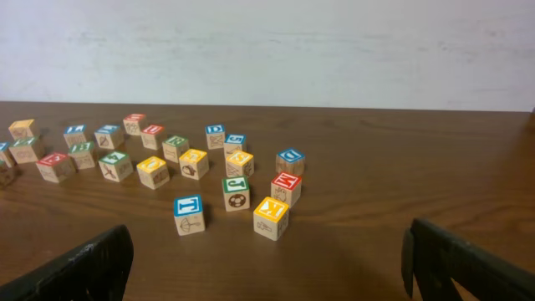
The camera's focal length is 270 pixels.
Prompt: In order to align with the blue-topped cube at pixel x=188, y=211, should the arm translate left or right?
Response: Left.

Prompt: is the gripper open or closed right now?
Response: the gripper is open, with its two fingers spread wide apart.

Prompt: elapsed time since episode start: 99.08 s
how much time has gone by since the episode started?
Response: 99.08 s have gone by since the episode started.

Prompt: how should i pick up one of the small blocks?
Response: grip it gently by two opposite sides

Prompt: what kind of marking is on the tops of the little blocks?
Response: white letters on coloured backgrounds

